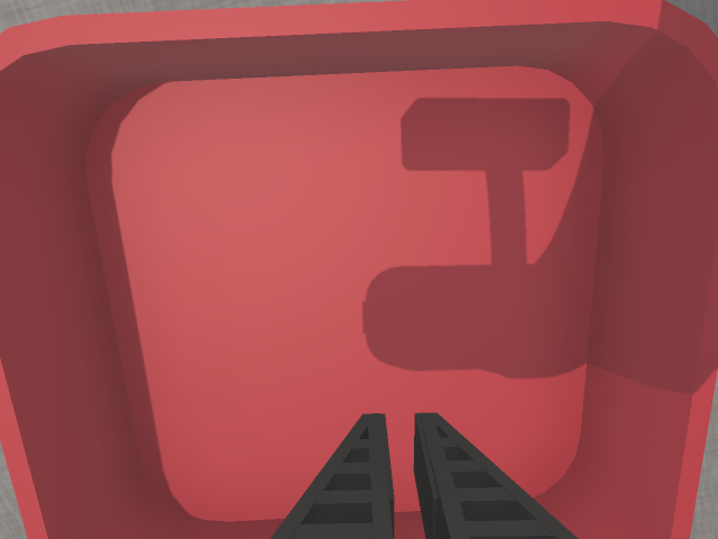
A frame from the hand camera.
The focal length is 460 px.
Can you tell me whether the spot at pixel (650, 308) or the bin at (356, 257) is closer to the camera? The spot at pixel (650, 308)
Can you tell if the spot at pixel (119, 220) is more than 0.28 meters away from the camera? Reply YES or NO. NO
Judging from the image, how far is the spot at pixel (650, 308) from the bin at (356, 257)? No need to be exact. 0.13 meters
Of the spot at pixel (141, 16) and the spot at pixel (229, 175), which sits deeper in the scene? The spot at pixel (229, 175)
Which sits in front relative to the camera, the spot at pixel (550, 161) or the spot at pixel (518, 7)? The spot at pixel (518, 7)
